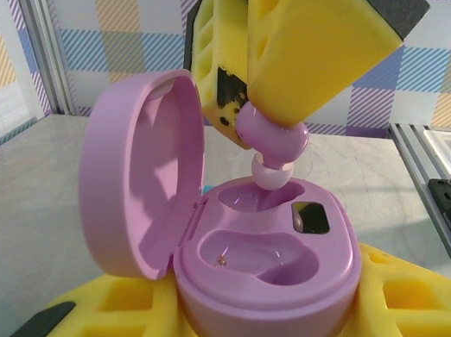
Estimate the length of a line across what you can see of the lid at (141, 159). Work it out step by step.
Real span ≈ 3.7 cm
Edge pixels: (133, 276), (148, 73)
Apparent span = √((148 − 133)² + (276 − 73)²) = 204 px
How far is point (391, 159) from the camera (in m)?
0.597
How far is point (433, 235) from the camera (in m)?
0.431
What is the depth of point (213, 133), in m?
0.659
